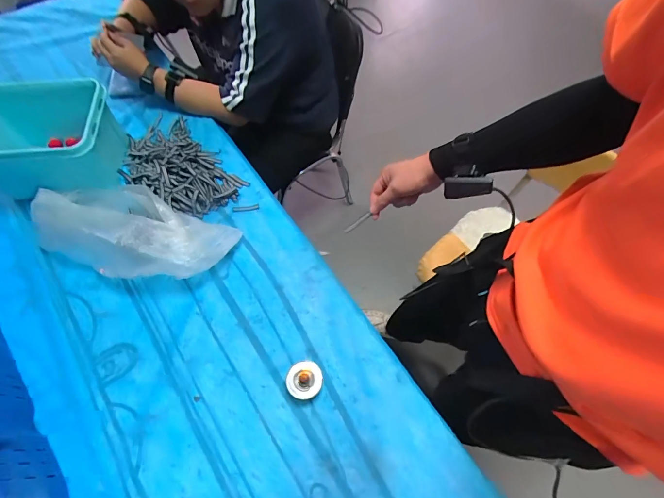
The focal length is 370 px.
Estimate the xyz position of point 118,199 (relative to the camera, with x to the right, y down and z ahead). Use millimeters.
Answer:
(-426, -99, 733)

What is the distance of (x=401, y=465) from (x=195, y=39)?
1.045 m

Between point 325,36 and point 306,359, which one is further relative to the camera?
point 325,36

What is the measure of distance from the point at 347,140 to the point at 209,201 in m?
0.946

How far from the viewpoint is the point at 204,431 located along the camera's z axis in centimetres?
60.0

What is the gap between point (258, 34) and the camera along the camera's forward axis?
2.518 feet

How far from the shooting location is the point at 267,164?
3.549 ft

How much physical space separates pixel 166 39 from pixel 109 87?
0.234m

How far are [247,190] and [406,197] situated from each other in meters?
0.354

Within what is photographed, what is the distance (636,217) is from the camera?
0.307 metres

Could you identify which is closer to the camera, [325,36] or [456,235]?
[325,36]

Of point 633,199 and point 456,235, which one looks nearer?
point 633,199

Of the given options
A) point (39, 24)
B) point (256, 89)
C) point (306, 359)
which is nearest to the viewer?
point (306, 359)

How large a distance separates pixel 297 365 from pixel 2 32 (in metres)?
1.231

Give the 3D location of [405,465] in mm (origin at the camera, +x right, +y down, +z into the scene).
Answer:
(116, 343, 583)

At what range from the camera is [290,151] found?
3.625 feet

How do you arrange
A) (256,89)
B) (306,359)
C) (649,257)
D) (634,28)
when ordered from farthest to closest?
(256,89)
(306,359)
(634,28)
(649,257)

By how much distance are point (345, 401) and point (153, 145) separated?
68.4cm

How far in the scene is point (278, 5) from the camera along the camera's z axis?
739 millimetres

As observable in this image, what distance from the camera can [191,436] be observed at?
0.596 meters

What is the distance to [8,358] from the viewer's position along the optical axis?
63.1 centimetres

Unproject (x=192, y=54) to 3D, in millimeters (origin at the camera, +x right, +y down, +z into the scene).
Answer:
(-401, -558, 1055)

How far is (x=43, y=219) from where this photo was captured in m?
0.689
